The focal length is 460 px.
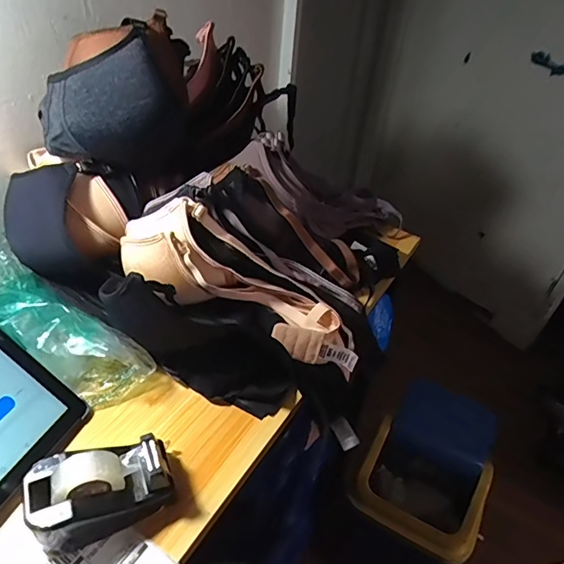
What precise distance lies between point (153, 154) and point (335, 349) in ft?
0.937

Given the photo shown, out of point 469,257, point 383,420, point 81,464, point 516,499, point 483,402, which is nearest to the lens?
point 81,464

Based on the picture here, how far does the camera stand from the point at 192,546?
1.129 ft

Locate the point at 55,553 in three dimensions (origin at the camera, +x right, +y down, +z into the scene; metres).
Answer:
(-0.162, 0.194, 0.329)

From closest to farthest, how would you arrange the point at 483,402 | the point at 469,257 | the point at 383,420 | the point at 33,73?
the point at 33,73 < the point at 383,420 < the point at 483,402 < the point at 469,257

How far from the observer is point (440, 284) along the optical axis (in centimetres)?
159.6

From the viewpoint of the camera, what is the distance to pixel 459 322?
1.584 metres

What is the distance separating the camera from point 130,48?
0.429m

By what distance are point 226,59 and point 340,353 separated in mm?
343

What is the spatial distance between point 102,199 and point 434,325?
4.483 ft

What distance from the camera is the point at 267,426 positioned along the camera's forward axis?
42.6 cm

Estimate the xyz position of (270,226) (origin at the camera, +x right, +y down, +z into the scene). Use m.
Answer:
(-0.013, -0.060, 0.497)

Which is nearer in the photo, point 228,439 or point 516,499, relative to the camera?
point 228,439

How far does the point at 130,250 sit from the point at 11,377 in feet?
0.501

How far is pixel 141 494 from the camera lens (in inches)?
13.56

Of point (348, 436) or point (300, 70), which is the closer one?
point (348, 436)

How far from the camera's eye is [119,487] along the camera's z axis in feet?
1.122

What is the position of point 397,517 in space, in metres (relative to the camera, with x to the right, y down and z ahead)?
(0.180, 0.367, 0.719)

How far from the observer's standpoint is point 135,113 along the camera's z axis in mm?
427

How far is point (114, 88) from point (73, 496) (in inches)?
13.40

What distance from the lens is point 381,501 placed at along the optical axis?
28.78 inches

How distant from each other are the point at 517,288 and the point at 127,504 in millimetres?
1339

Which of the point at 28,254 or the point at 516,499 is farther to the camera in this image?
the point at 516,499
